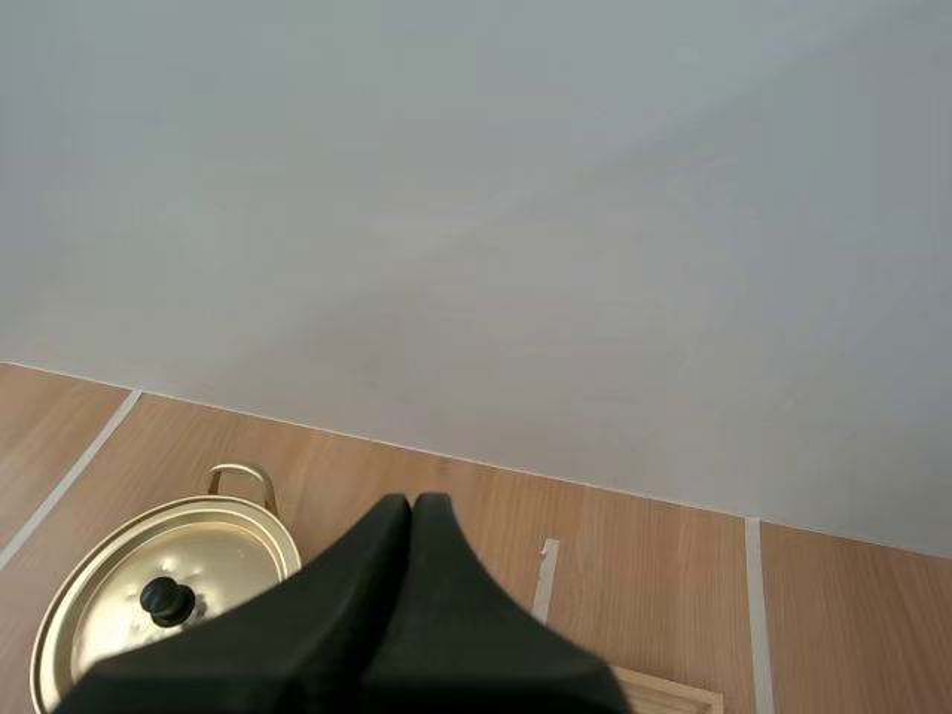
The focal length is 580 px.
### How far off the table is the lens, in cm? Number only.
46.3

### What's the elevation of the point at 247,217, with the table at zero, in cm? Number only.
24.9

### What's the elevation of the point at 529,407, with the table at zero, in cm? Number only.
9.9

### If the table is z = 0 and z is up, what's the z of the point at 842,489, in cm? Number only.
6.9

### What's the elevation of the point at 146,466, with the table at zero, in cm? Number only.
0.0

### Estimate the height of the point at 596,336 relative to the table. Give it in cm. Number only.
19.1

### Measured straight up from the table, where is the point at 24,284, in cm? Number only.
14.1

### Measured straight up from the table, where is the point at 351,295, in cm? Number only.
19.2

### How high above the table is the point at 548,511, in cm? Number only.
0.0

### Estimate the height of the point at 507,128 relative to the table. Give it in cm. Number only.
32.8

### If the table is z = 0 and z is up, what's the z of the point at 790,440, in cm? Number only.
11.6

